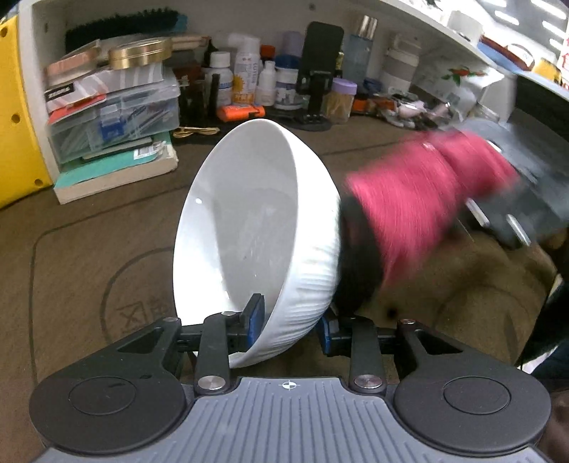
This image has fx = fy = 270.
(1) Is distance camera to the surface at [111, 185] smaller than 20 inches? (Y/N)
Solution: Y
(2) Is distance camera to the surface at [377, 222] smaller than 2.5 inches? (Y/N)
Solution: N
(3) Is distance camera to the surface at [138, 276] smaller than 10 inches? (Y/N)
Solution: Y
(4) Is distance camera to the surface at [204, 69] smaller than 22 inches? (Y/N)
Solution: Y
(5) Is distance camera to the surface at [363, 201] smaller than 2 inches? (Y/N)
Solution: N
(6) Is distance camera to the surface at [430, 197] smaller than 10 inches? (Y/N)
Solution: Y
